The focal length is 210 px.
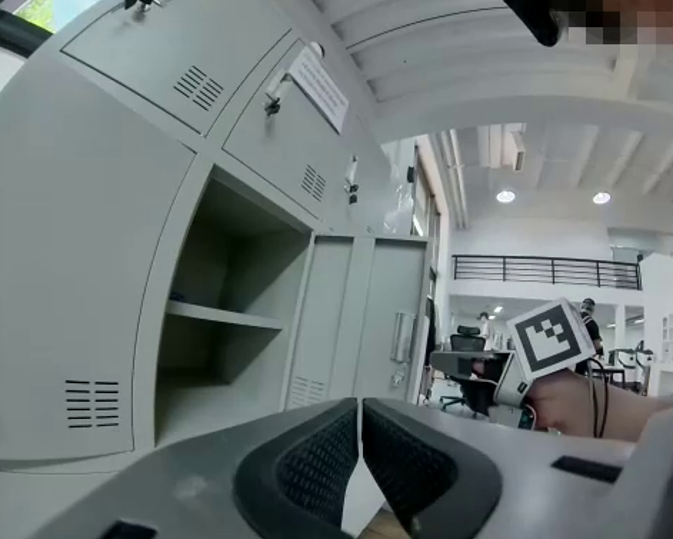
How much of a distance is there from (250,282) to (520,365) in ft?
2.01

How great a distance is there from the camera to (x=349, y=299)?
1.368ft

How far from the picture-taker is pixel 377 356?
0.37 metres

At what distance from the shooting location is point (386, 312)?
0.40 m

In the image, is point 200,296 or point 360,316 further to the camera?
point 200,296

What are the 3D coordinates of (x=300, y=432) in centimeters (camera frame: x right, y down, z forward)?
(-1.4, 6.0, 6.7)

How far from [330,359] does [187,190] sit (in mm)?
369

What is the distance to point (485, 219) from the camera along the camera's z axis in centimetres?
576.5

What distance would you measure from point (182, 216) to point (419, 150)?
16.213ft

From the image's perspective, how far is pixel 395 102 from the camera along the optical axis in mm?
1482

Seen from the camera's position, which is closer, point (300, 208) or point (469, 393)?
point (469, 393)

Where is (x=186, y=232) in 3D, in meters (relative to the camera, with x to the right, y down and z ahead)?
(-0.207, -0.055, 0.272)

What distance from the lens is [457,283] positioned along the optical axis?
588.5 cm

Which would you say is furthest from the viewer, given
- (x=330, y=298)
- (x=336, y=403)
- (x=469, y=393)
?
(x=330, y=298)

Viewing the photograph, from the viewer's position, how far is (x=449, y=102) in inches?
47.06

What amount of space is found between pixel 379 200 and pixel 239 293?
56.8cm

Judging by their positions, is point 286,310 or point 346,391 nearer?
point 346,391

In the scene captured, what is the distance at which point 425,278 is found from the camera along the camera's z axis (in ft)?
1.28

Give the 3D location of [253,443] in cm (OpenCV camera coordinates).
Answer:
(-3.0, 5.9, 5.9)

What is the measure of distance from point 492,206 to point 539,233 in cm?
160.7

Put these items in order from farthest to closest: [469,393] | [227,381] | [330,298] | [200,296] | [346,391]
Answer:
1. [200,296]
2. [227,381]
3. [330,298]
4. [346,391]
5. [469,393]

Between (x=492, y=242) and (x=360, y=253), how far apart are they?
685.3 cm

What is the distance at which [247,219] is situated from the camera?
1.613ft
